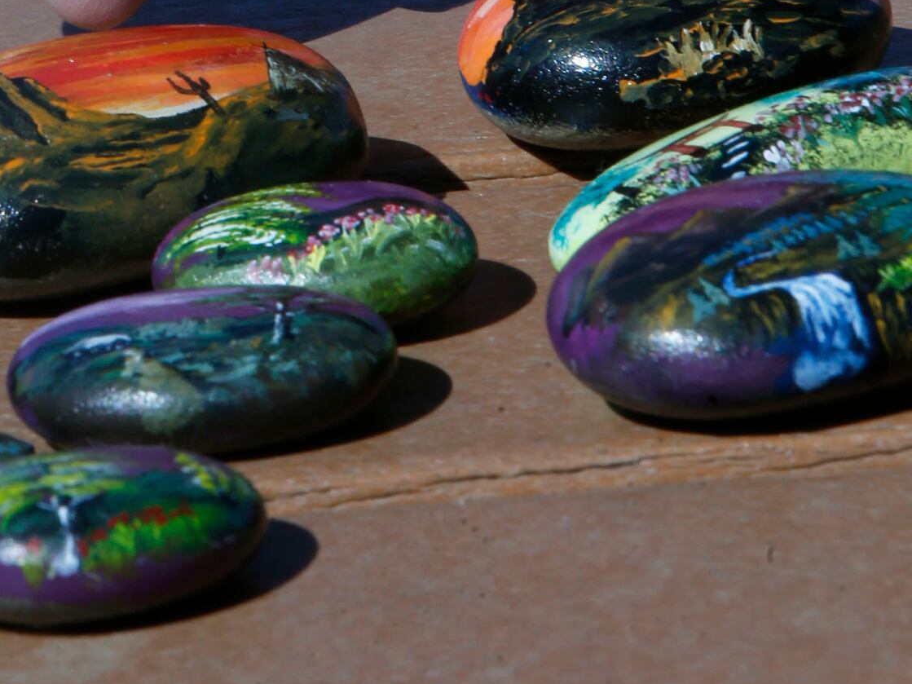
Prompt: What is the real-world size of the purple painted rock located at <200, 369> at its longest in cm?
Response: 4.7

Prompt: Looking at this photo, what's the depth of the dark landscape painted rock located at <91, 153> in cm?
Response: 39.7

